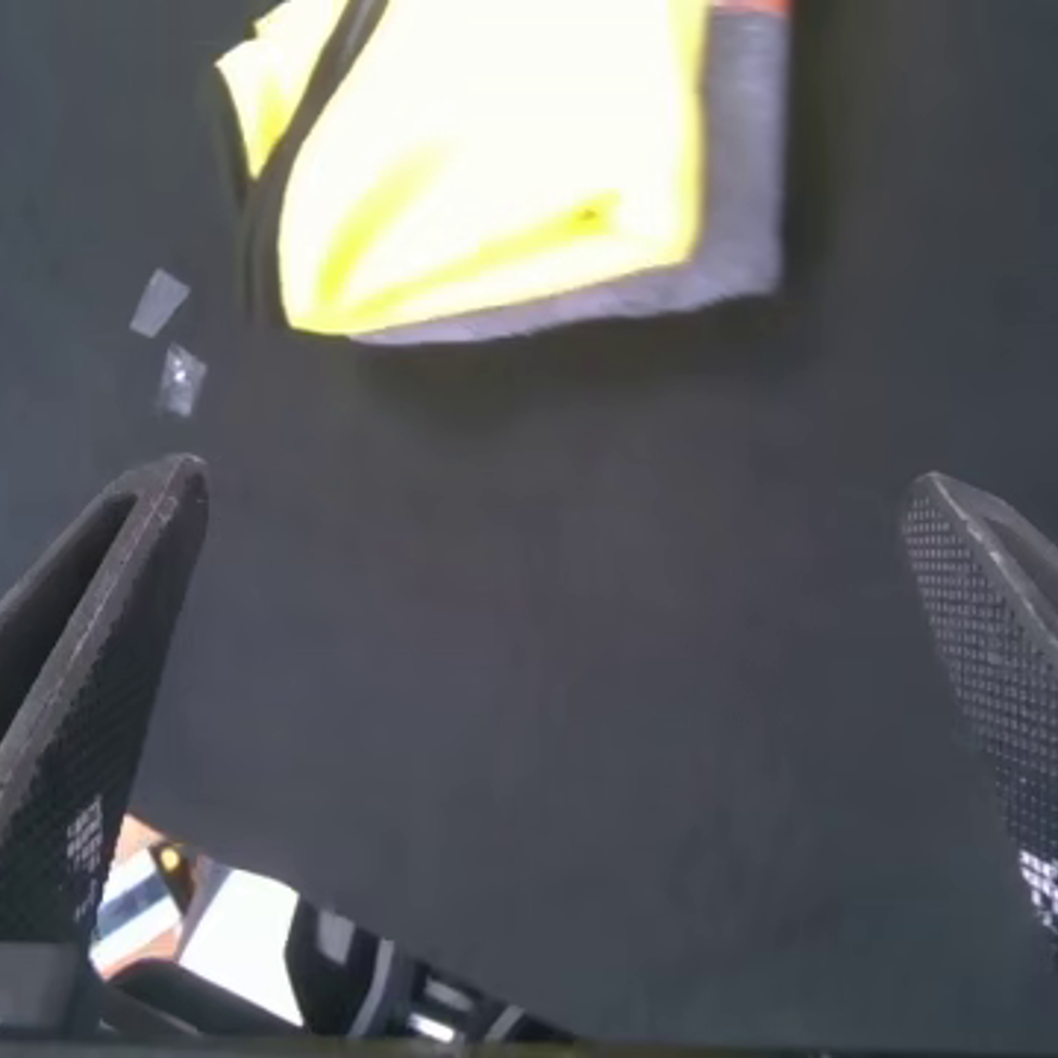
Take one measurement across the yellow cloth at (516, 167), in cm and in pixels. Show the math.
True size ~ 12.2 cm
Edges: (295, 167), (700, 167)
Size in pixels = 700 - 295 = 405 px
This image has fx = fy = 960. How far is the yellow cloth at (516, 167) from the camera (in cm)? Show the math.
Distance from the camera = focal length * true size / size in pixels = 960 * 12.2 / 405 = 28.9 cm
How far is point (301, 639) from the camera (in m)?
0.379
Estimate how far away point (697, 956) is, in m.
0.320
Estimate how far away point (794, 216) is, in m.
0.325
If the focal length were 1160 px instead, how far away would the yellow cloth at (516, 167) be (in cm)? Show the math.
Distance from the camera = focal length * true size / size in pixels = 1160 * 12.2 / 405 = 34.9 cm
